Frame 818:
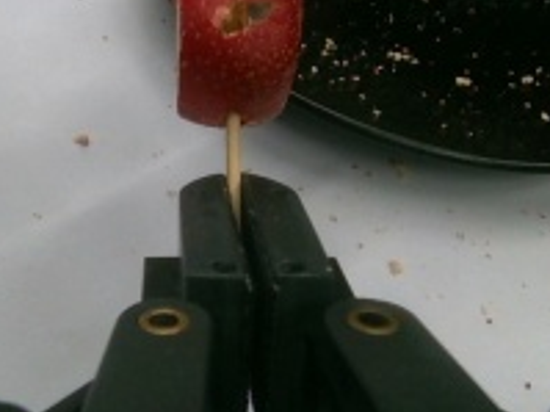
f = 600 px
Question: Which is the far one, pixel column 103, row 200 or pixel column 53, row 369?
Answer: pixel column 103, row 200

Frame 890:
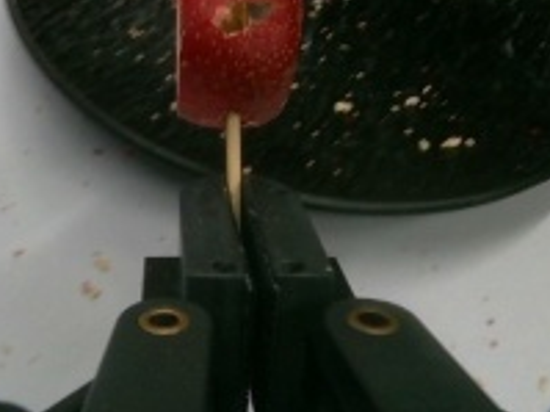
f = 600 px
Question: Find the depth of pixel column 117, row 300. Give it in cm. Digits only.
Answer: 15.0

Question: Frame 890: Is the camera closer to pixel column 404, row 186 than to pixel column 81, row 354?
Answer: No

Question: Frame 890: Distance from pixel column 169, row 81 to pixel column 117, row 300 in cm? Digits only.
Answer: 6.8

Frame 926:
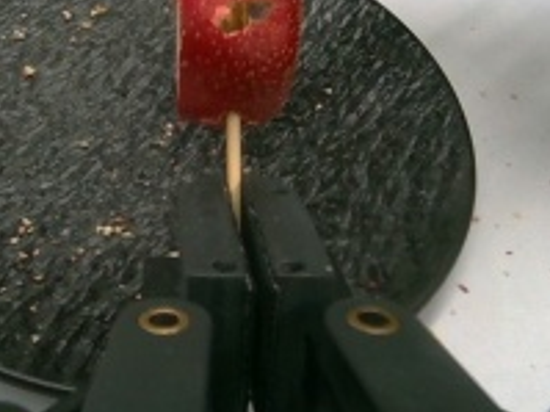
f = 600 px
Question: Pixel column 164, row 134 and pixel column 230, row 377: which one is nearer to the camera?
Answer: pixel column 230, row 377

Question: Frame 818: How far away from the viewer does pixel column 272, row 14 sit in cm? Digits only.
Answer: 8.3

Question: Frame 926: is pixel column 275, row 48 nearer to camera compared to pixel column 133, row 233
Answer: Yes

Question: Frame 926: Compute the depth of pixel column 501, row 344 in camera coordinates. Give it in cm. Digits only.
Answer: 19.2

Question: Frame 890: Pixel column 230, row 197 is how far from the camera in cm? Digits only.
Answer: 9.6

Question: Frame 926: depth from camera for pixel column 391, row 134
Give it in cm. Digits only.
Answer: 21.4

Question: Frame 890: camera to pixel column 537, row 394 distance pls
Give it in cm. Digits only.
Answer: 16.2

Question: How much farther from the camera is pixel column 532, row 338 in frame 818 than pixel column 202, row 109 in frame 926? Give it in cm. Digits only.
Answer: 8.2

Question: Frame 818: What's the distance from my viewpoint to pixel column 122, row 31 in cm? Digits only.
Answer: 20.5

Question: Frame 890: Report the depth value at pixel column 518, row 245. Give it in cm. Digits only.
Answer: 18.8

